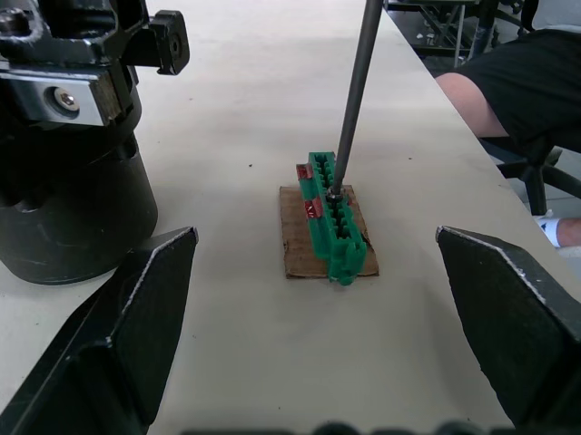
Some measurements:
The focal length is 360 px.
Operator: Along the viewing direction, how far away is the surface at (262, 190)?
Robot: roughly 133mm
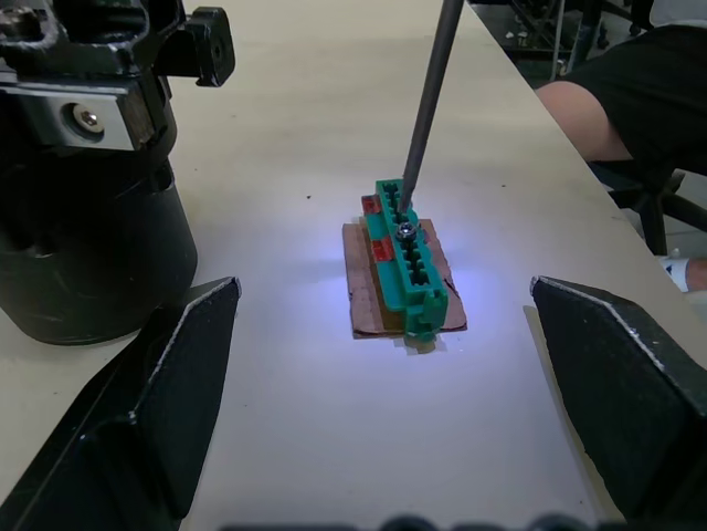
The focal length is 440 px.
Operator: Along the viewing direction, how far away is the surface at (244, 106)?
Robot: roughly 188mm
